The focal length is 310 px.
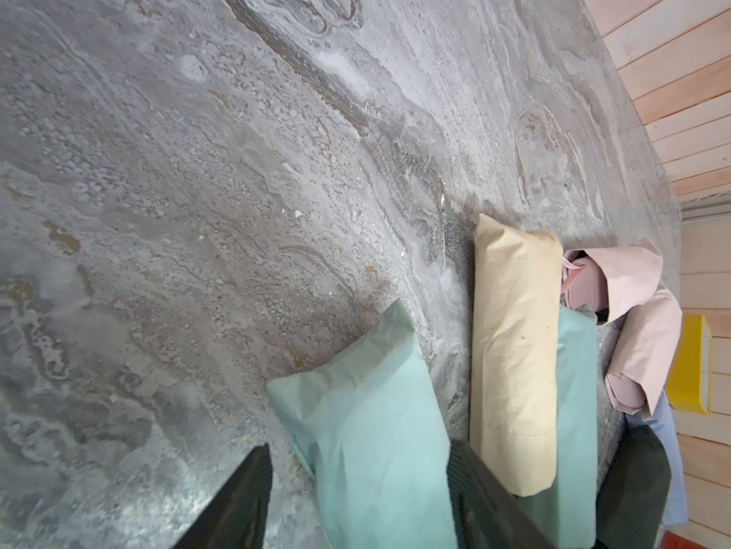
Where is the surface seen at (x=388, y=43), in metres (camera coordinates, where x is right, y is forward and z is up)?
(0.014, 0.196, 0.136)

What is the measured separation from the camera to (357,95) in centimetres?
18.0

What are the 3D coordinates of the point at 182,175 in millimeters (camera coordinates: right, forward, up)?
(-75, 126, 38)

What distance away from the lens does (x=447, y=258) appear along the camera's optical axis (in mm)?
217

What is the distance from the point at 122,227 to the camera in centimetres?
11.3

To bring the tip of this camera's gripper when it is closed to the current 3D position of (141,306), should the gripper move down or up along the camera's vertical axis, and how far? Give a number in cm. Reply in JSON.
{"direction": "up", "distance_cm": 4.1}

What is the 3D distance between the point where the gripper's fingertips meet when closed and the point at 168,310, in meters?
0.089

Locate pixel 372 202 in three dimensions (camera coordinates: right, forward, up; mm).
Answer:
(4, 181, 39)

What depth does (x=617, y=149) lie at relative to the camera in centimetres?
43.2

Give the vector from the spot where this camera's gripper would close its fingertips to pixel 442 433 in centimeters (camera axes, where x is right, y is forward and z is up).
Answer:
(3.9, 5.5, -2.0)

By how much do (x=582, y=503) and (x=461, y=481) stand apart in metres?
0.213

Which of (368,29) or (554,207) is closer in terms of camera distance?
(368,29)

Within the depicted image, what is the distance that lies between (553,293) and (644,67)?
49.2 centimetres

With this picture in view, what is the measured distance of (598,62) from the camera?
40.8 cm

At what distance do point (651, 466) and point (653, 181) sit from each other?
429 millimetres

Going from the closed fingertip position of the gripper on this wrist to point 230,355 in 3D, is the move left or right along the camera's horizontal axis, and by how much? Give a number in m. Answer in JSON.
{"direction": "left", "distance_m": 0.057}

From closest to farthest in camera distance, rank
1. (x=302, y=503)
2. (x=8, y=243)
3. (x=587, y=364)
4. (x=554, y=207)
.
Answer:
(x=8, y=243) < (x=302, y=503) < (x=587, y=364) < (x=554, y=207)

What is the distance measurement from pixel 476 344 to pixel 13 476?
0.734ft

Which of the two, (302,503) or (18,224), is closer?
(18,224)

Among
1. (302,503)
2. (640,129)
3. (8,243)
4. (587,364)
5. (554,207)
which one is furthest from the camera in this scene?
(640,129)

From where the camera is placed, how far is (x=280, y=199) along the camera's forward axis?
0.149 metres

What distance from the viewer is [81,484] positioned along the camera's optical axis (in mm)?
102

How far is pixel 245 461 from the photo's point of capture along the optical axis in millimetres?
83

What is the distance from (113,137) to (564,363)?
29.7cm

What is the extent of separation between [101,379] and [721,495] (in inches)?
35.22

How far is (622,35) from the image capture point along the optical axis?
1.446 feet

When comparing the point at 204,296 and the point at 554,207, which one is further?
the point at 554,207
